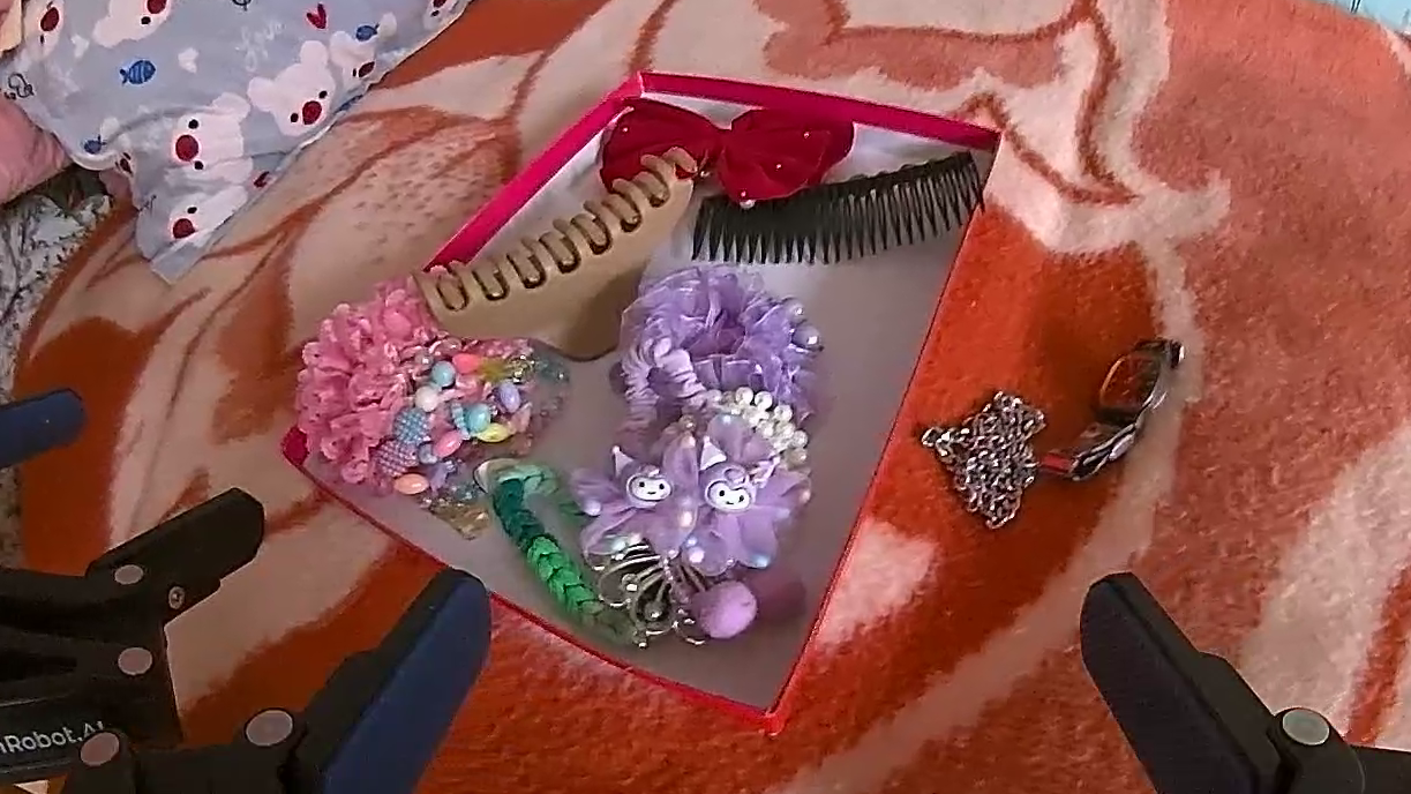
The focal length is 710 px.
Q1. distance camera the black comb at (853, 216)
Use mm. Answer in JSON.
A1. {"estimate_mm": 317}

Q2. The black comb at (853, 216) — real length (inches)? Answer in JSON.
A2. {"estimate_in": 5.1}

